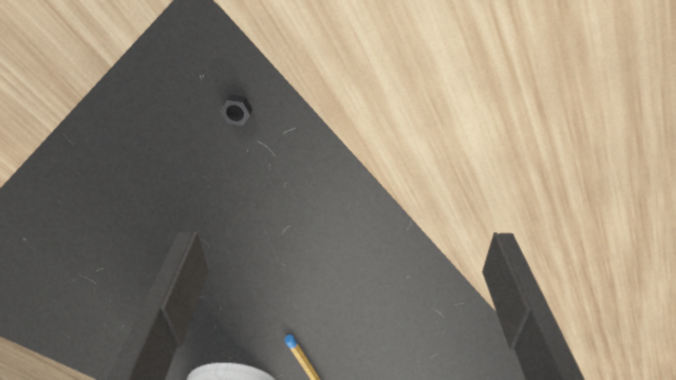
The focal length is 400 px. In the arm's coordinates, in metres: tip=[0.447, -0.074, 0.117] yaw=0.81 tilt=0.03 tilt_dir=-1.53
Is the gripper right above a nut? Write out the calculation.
Nut: at (232, 116)
Spot straight below the gripper: (347, 122)
Offset right in the image: about -0.059 m
Offset up in the image: about 0.005 m
Image right, in the arm's axes = (cos(yaw), sin(yaw)) = (cos(0.81), sin(0.81)) = (0.689, 0.724)
Image up, in the arm's axes = (-sin(yaw), cos(yaw)) = (-0.724, 0.689)
Move = offset right * image right + offset up * image up = -0.059 * (0.689, 0.724) + 0.005 * (-0.724, 0.689) = (-0.044, -0.039) m
Goal = tip + move = (0.447, -0.074) + (-0.044, -0.039) = (0.403, -0.113) m
Length of the move = sqrt((-0.044)^2 + (-0.039)^2) = 0.059 m
Lined up (within 0.02 m)? 0.059 >= 0.02, so no
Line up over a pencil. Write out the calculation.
Pencil: at (301, 357)
Spot straight below the gripper: (347, 122)
Offset right in the image: about -0.037 m
Offset up in the image: about -0.216 m
Image right, in the arm's axes = (cos(yaw), sin(yaw)) = (cos(0.81), sin(0.81)) = (0.689, 0.724)
Image up, in the arm's axes = (-sin(yaw), cos(yaw)) = (-0.724, 0.689)
Move = offset right * image right + offset up * image up = -0.037 * (0.689, 0.724) + (-0.216) * (-0.724, 0.689) = (0.131, -0.176) m
Goal = tip + move = (0.447, -0.074) + (0.131, -0.176) = (0.578, -0.250) m
Length of the move = sqrt(0.131^2 + (-0.176)^2) = 0.219 m
Lined up before moving (within 0.02 m)? 0.219 >= 0.02, so no
